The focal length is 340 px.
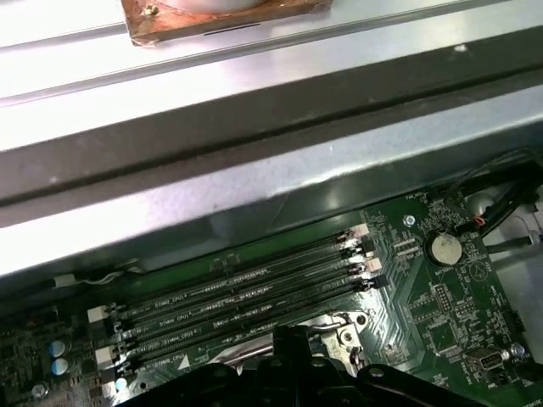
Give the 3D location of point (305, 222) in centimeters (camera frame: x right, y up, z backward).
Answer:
(2.1, -0.9, -20.4)

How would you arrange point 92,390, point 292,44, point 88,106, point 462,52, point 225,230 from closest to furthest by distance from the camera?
point 462,52, point 225,230, point 92,390, point 88,106, point 292,44

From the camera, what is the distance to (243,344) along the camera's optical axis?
0.189 m

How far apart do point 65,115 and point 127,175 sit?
22.1cm

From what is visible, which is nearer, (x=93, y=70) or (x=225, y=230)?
(x=225, y=230)

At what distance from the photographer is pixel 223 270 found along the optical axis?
0.649ft

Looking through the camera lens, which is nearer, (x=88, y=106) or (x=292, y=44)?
(x=88, y=106)

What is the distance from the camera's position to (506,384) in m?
0.201

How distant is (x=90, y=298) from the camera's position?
0.188 m

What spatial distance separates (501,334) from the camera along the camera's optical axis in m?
0.208

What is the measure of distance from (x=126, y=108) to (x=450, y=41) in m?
0.263

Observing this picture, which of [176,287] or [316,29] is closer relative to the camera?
[176,287]

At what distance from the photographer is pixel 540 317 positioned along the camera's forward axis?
8.87 inches

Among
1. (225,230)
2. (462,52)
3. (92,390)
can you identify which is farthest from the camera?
(92,390)

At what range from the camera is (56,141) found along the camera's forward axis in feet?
0.169

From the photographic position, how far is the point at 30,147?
0.051 m

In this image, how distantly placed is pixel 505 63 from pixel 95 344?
0.641 feet

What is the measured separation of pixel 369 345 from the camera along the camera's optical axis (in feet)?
0.649

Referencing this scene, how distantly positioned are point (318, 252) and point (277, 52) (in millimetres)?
161

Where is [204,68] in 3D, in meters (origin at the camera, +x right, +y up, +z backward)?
(-0.050, 0.105, -0.251)

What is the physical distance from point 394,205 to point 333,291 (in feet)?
0.228

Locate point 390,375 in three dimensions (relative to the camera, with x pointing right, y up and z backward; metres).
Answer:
(0.037, -0.052, -0.104)

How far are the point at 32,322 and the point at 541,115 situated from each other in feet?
0.764
